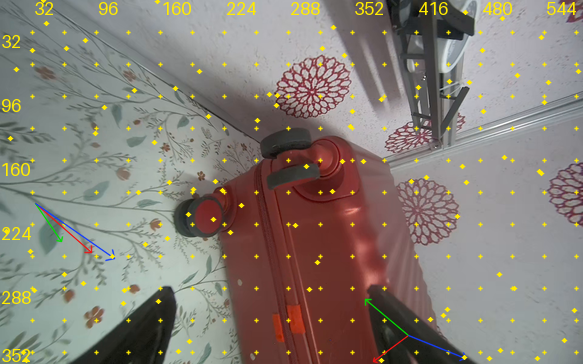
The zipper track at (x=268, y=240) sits 26.7 cm from the camera.
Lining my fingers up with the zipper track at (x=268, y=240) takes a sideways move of 1.2 cm to the left.
